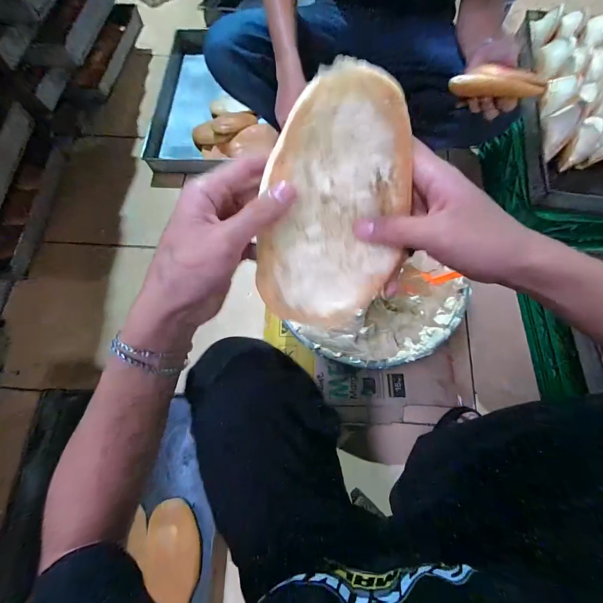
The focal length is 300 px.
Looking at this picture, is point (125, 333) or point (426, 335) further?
point (426, 335)

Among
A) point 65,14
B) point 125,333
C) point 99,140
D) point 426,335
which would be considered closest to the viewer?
point 125,333

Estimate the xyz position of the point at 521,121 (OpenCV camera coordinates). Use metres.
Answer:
(0.551, -0.453, 0.755)

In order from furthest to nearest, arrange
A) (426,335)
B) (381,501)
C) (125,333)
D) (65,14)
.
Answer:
(65,14) → (381,501) → (426,335) → (125,333)

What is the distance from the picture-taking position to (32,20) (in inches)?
31.44

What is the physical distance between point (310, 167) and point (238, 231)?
75 millimetres

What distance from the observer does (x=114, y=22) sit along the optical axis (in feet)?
3.35

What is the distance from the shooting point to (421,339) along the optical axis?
56.6 cm

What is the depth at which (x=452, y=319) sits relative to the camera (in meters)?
0.58

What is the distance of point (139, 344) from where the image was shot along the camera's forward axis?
21.1 centimetres

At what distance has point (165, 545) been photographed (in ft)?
2.02

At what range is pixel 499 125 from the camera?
85.1 cm

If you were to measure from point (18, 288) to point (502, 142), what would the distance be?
1399 millimetres

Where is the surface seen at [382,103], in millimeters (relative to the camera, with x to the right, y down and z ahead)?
(53, -131, 198)

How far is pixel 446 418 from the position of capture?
67.1 cm

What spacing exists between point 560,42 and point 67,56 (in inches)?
53.15

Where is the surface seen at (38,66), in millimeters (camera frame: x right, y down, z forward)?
(-728, -651, 833)

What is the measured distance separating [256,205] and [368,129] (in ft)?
0.31

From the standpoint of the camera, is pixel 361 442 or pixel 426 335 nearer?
pixel 426 335

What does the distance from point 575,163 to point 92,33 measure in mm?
1431

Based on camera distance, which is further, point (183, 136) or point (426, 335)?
point (183, 136)

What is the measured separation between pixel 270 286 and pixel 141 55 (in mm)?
1447

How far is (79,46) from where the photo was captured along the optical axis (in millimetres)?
931
